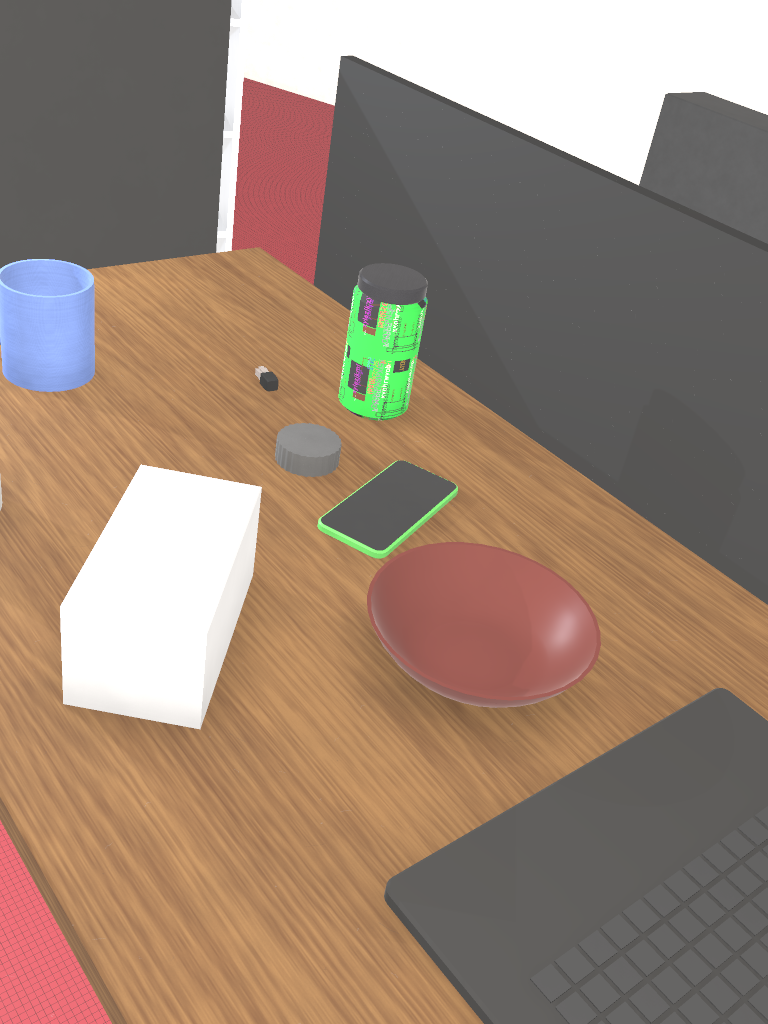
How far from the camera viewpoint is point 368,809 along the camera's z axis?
65.4 cm

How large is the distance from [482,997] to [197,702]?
0.818 ft

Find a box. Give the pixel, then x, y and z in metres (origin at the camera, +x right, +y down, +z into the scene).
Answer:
(160, 597), at (-0.141, 0.054, 0.658)

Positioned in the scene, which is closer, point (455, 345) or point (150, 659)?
point (150, 659)

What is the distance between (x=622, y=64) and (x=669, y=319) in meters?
3.357

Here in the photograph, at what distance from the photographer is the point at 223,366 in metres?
1.098

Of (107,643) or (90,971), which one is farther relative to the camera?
(107,643)

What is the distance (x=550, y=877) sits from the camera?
2.029 feet

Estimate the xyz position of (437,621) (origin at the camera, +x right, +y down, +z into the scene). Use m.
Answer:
(0.041, 0.084, 0.806)

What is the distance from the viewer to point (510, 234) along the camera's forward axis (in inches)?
45.90

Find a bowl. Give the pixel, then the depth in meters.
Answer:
(483, 624), 0.812 meters

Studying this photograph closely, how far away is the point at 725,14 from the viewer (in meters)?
3.715

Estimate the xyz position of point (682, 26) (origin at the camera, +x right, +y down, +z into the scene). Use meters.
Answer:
(1.087, -1.767, 3.801)

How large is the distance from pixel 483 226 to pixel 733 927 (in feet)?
2.699

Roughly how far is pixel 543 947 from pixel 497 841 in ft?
0.234

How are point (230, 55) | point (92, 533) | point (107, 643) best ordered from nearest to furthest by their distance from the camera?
point (107, 643), point (92, 533), point (230, 55)

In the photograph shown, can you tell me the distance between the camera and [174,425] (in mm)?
989

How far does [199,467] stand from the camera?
93.7 cm

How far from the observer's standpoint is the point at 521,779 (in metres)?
0.693
